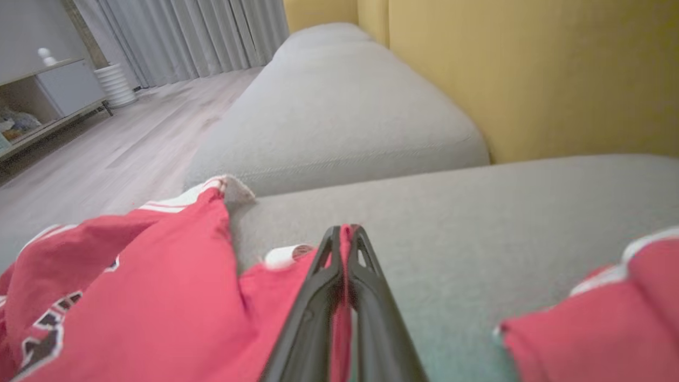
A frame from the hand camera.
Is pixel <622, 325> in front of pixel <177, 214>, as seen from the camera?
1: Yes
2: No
1
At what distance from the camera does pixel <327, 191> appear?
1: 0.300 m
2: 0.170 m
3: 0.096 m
1
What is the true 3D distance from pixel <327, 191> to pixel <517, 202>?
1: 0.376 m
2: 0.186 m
2
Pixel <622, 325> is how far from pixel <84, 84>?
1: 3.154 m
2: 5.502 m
1
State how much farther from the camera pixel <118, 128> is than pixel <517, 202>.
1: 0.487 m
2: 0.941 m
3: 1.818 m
3
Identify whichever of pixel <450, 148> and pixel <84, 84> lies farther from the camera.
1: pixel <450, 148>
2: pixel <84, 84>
2
